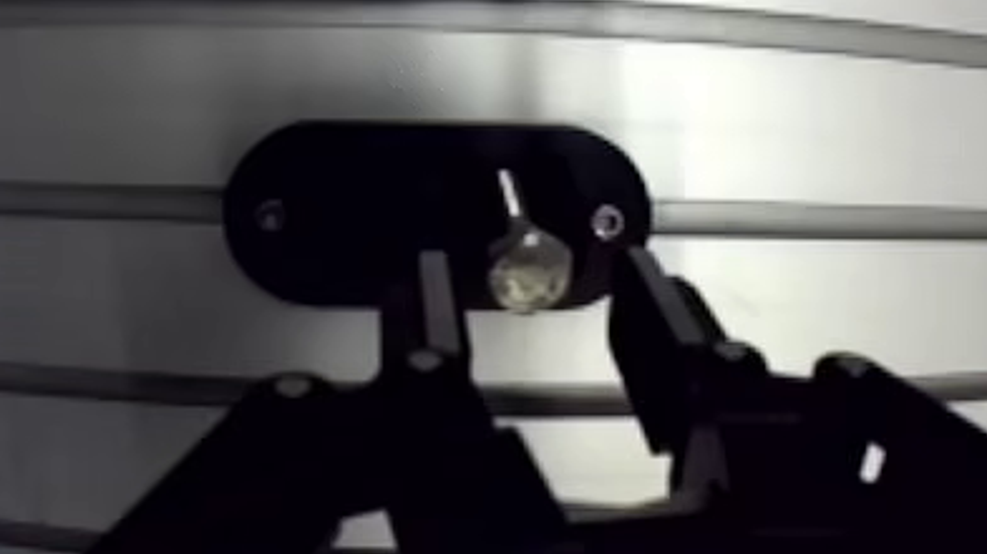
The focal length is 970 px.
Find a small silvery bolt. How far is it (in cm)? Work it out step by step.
Position in the image: (530, 275)
Opposite edges: (500, 240), (568, 247)
Size in pixels = √((568 − 500)² + (247 − 240)²) = 68 px
Real size ≈ 1.4 cm
Distance from the camera = focal length × real size / size in pixels = 970 × 1.4 / 68 = 20.0 cm
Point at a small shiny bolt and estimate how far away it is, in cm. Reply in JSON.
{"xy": [605, 220], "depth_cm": 23.2}
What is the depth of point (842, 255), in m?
0.242
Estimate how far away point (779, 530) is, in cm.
9.1
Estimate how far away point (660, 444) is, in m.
0.149
